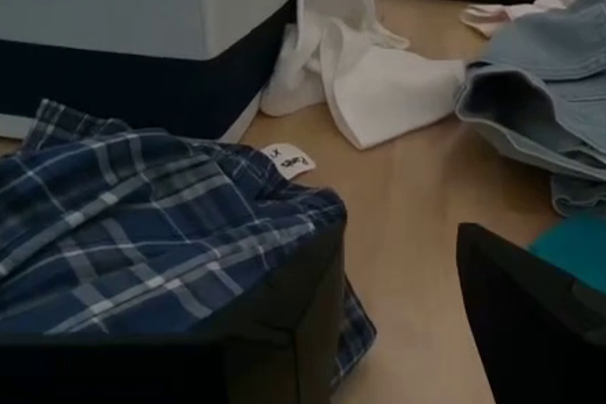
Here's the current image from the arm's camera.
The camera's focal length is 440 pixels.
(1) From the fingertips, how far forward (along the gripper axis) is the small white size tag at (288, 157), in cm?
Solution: 22.3 centimetres in the pointing direction.
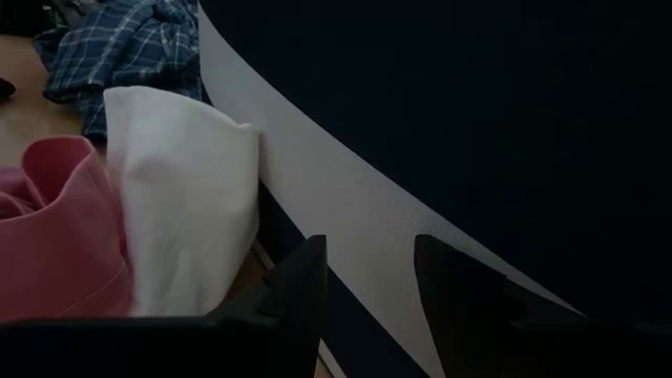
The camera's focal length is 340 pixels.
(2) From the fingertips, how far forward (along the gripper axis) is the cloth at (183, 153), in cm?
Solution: 6.6 centimetres in the pointing direction.
